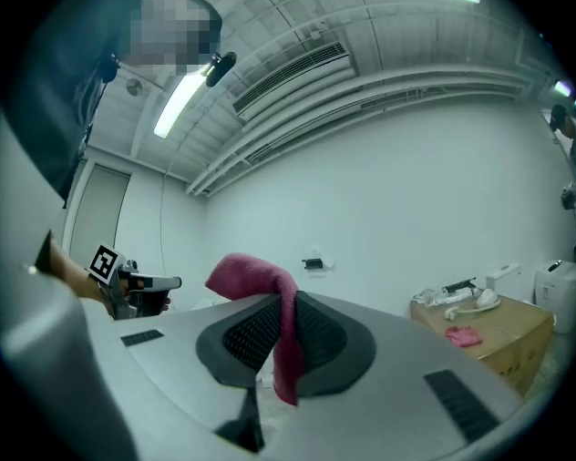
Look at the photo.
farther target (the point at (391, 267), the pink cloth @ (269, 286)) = The point at (391, 267).
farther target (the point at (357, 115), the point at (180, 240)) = The point at (180, 240).
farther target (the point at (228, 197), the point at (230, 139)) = The point at (228, 197).
